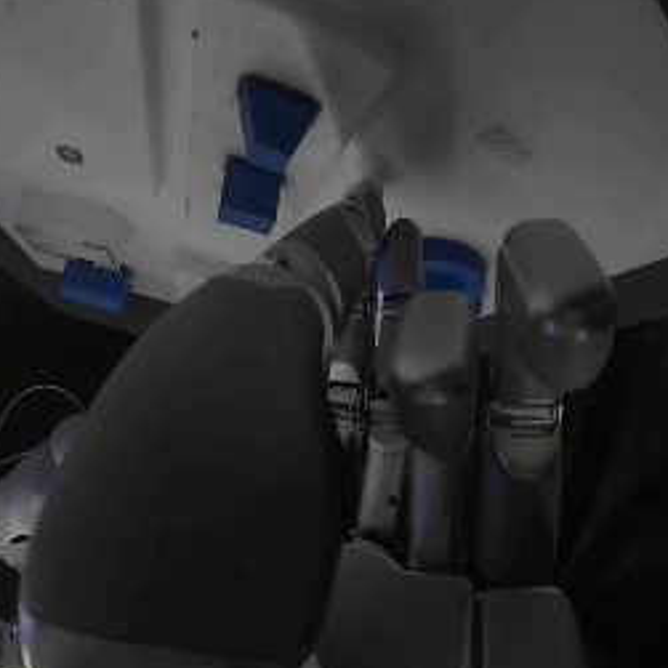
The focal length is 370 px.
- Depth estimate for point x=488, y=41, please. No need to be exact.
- 81 mm
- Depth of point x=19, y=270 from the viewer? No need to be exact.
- 381 mm
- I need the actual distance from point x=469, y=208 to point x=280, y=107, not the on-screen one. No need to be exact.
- 92 mm
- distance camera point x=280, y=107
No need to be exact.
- 92 mm
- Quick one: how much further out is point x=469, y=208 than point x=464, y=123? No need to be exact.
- 41 mm
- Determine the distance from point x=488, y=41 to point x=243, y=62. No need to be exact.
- 65 mm
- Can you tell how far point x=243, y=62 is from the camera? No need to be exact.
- 85 mm
